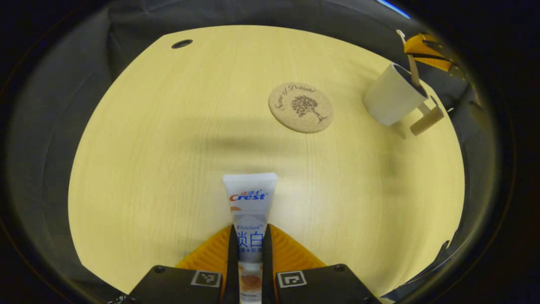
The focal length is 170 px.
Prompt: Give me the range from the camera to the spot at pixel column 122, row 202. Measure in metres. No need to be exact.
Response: approx. 0.14 meters

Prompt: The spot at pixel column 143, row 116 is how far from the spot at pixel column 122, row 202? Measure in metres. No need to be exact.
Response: approx. 0.16 meters

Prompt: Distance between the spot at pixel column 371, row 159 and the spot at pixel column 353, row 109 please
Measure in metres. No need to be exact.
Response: approx. 0.10 meters

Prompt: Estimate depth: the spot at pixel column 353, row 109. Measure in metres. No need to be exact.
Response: approx. 0.25 meters

